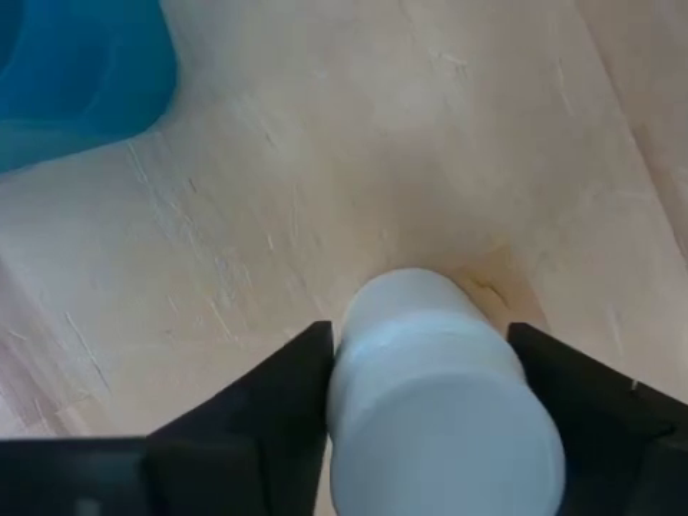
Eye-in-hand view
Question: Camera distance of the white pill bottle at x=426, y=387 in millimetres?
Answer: 66

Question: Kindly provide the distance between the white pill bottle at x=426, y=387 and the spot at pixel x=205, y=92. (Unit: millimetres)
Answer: 105

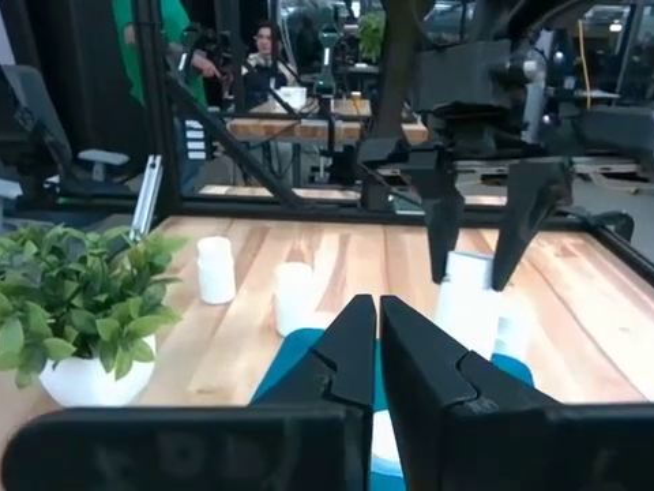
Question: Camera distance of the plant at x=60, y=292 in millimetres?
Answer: 322

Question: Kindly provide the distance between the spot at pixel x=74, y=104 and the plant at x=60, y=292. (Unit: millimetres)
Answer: 3217

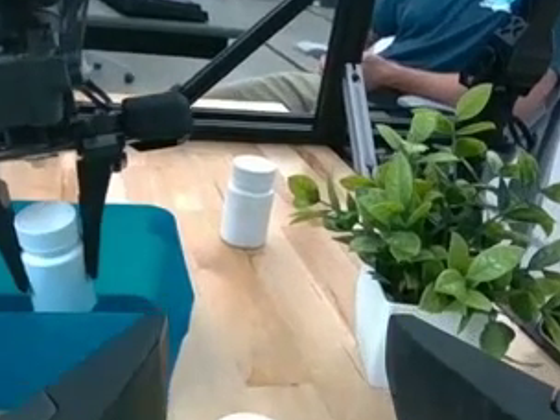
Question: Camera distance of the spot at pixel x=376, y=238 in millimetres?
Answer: 335

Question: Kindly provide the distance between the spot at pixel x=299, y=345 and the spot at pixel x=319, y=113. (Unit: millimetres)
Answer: 424

